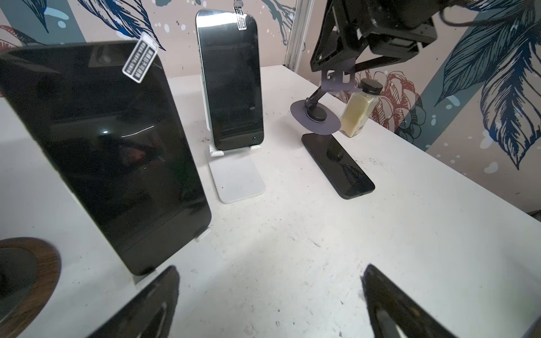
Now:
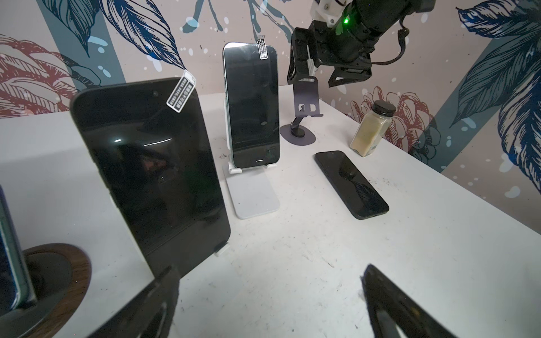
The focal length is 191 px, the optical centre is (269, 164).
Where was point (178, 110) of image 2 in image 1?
[138, 80]
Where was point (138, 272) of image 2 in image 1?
[112, 263]
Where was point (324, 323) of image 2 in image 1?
[310, 301]
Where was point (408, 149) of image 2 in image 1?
[395, 129]
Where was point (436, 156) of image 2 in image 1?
[421, 135]
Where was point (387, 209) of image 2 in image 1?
[373, 187]
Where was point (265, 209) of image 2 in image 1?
[250, 192]
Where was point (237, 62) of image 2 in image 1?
[212, 32]
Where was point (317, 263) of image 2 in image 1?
[303, 243]
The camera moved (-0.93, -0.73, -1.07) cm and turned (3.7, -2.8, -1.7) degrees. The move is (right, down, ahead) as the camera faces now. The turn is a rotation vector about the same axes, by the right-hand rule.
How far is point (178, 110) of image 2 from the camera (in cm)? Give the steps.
In image 1: (138, 80)
Lens distortion: small
Without the rotation = (138, 80) rotated by (-3.7, 2.8, 1.7) degrees = (157, 93)
Shift in x = 157 − 178 = -21 px
Pixels from centre = 157 − 269 = -112 px
Depth = (focal length × move right − pixels from centre × move ahead) ÷ shift = (191 × (-0.93) − (-112) × (-1.07)) ÷ (-21) = (-177.63 − 119.84) ÷ (-21) = -297.47 ÷ (-21) = 14.2 cm
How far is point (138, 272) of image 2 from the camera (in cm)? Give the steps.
In image 1: (112, 263)
Lens distortion: small, but non-square pixels can throw off triangulation
Depth by eye ≈ 19.7 cm
